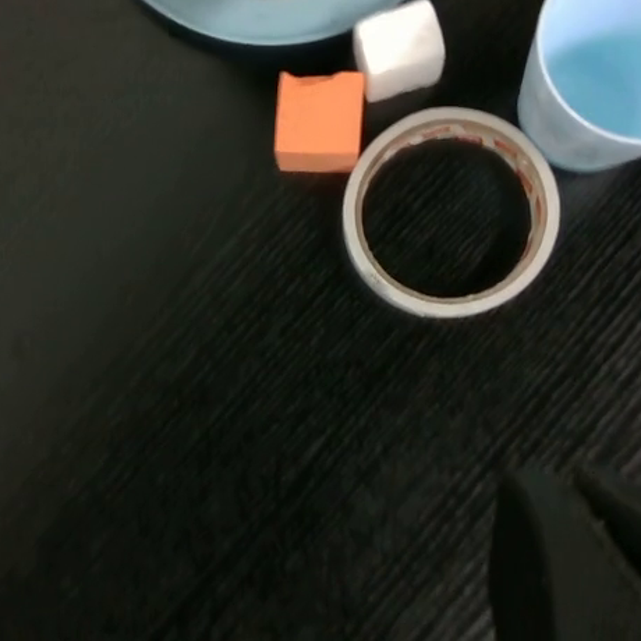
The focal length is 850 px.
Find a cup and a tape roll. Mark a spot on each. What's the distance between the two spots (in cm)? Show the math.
Cup: pixel (599, 103), depth ~ 41.1 cm
Tape roll: pixel (460, 124), depth ~ 40.8 cm
Offset in the image plane ~ 6.8 cm
Depth offset = 41.1 - 40.8 = 0.3 cm
Straight-line distance = sqrt(offset in the image plane**2 + depth offset**2) = sqrt(6.8**2 + 0.3**2) = 6.8 cm
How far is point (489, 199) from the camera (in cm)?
40.9
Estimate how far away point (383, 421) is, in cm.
39.3
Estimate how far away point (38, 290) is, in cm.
42.2
